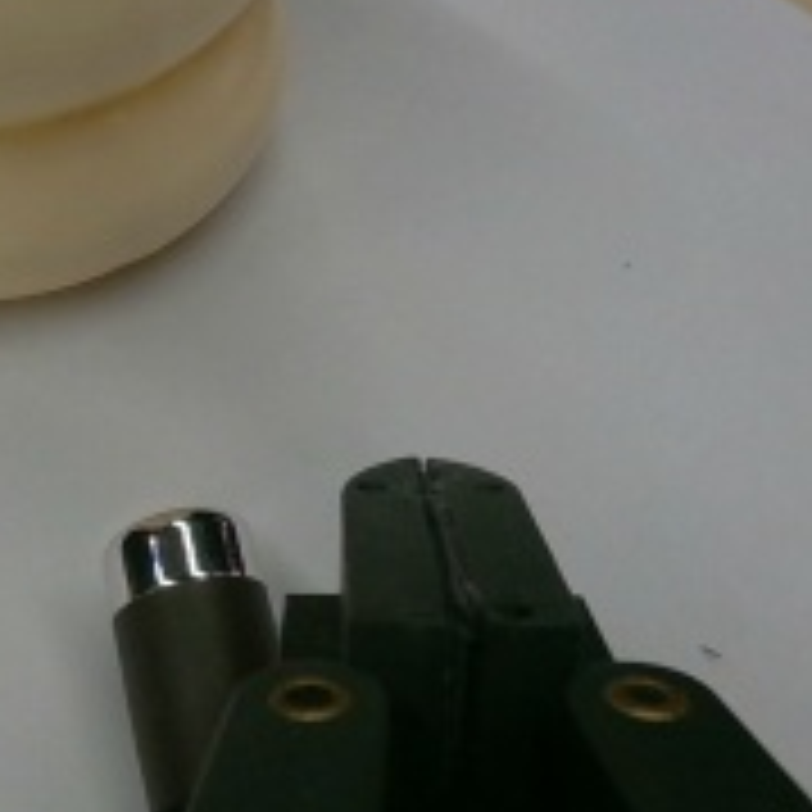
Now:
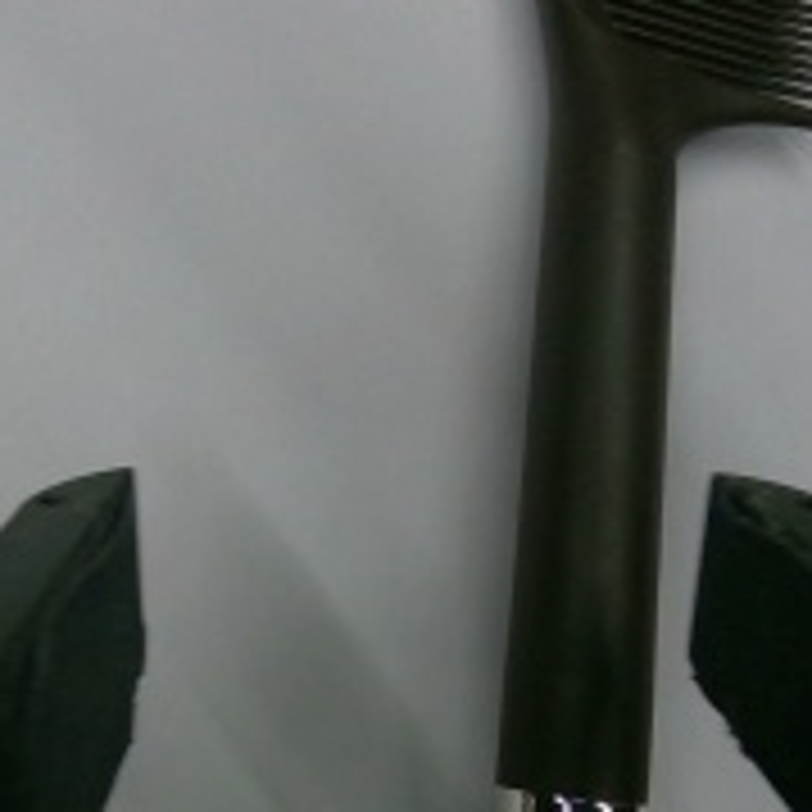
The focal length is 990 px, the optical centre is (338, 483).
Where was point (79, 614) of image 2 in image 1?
on the gripper
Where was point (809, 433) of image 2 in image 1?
out of view
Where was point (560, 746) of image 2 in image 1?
moved
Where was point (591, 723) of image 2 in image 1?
moved
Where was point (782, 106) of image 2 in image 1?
out of view
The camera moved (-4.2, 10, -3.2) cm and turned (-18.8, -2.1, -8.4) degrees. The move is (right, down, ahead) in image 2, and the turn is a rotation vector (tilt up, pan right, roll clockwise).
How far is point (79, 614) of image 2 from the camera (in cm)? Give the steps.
Same point in image 1: it moves with the camera, so can't triangulate
Depth ≈ 7.7 cm
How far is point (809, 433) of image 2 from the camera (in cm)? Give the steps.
Same point in image 1: out of view, so can't triangulate
Depth ≈ 14.9 cm
